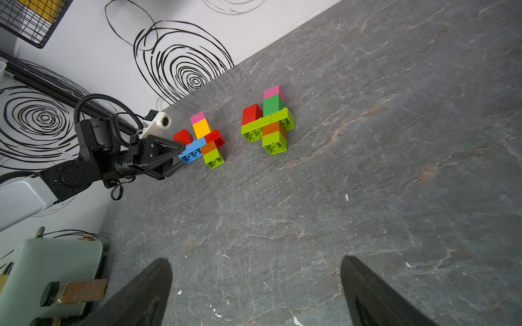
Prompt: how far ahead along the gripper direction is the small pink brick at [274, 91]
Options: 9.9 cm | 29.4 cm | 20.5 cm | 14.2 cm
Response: 29.4 cm

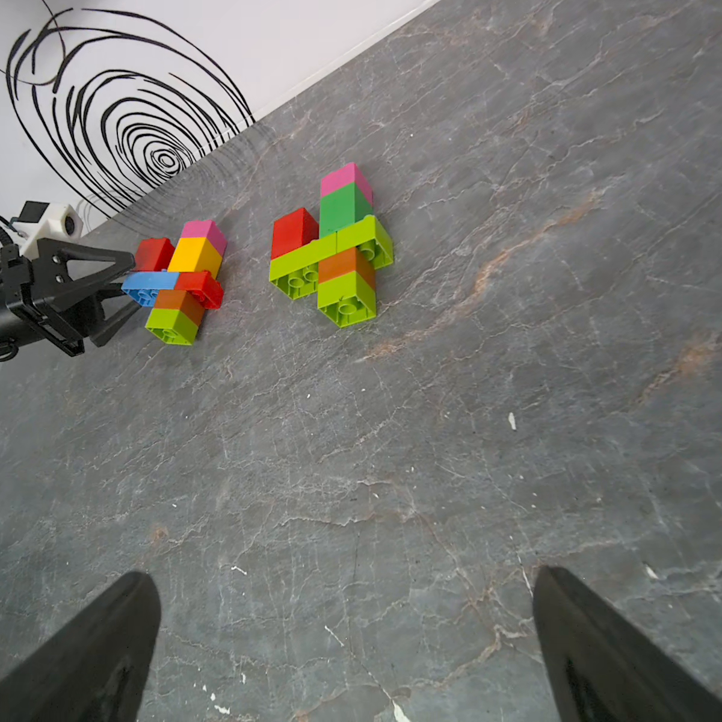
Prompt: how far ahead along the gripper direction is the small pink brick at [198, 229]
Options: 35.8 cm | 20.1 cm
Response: 35.8 cm

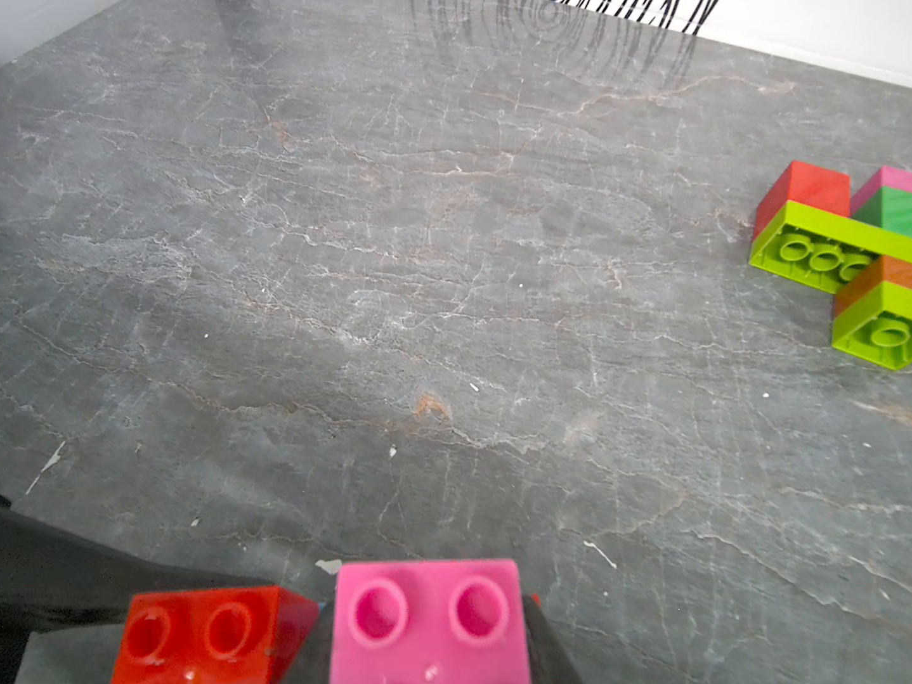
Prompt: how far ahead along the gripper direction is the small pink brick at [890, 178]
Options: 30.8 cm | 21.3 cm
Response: 21.3 cm

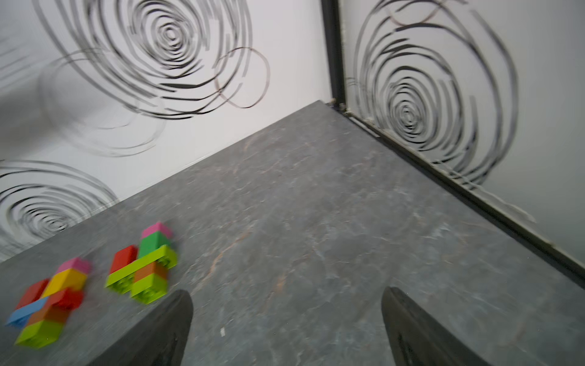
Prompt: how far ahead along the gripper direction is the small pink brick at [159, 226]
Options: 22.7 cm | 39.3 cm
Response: 22.7 cm

